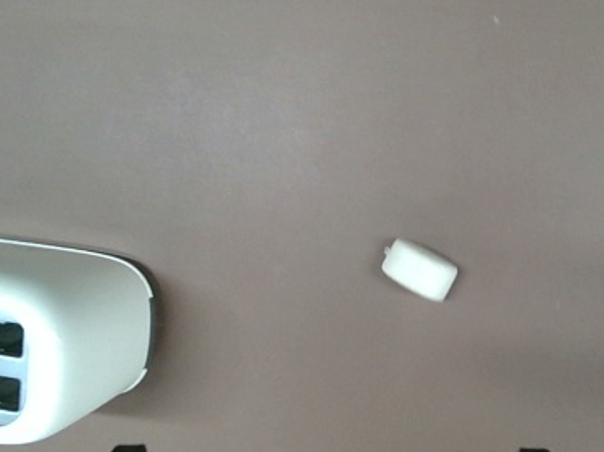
1. State which way the bun must move sideways for it to be horizontally centred in the photo.
[A] right
[B] left
B
2. Is the bun under 0.06 m across?
[A] No
[B] Yes
B
